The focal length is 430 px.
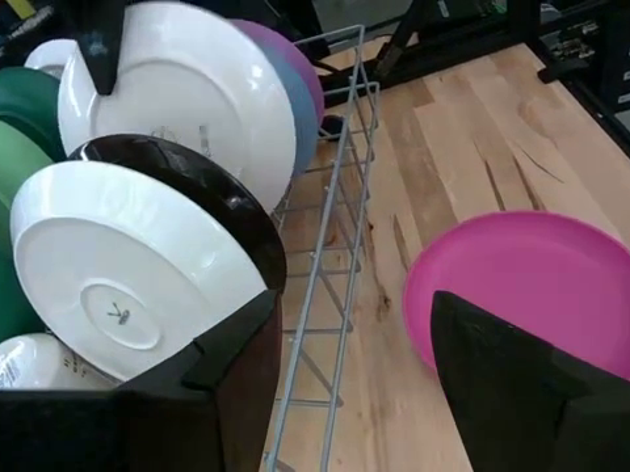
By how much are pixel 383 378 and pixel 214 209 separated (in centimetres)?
21.8

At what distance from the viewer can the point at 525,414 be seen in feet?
0.22

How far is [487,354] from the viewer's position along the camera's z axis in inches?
3.03

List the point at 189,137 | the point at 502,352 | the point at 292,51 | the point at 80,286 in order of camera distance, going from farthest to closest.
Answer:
the point at 292,51, the point at 189,137, the point at 80,286, the point at 502,352

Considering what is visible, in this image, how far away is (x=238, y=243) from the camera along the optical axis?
0.28 meters

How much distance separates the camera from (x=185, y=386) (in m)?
0.06

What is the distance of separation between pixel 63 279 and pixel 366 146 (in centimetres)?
43.1

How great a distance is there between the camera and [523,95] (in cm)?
56.6

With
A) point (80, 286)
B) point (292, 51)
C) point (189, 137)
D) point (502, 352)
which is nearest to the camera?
point (502, 352)

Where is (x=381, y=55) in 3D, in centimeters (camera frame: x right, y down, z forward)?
(10.2, -27.8, 65.5)

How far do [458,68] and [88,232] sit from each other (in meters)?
0.60

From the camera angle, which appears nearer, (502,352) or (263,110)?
(502,352)

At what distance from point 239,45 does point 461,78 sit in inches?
16.55

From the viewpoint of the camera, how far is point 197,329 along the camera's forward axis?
11.28 inches

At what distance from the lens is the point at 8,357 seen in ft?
1.16

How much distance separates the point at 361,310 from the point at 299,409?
0.12 meters

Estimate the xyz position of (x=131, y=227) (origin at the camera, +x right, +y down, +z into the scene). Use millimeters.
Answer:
(-111, -5, 254)

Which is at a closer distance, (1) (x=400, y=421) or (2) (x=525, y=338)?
(2) (x=525, y=338)

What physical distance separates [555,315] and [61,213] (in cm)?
38.9

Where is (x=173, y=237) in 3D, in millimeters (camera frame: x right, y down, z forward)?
(-86, 1, 258)

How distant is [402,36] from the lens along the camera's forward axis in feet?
2.06

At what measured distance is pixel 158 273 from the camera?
0.27 metres

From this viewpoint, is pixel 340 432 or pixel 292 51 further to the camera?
pixel 292 51
